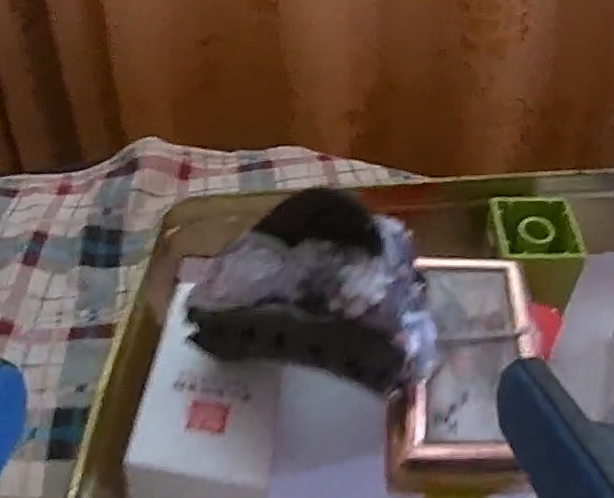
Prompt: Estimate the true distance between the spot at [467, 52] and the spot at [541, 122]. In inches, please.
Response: They're about 3.8 in apart.

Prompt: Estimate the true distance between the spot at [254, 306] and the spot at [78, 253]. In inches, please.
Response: They're about 6.1 in apart.

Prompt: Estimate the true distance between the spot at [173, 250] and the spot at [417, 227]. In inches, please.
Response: They're about 3.8 in apart.

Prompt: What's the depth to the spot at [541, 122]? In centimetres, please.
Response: Approximately 44.2 cm.

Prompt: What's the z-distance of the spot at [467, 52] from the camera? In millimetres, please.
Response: It's 399 mm away.

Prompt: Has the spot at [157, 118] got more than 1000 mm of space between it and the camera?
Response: Nope.

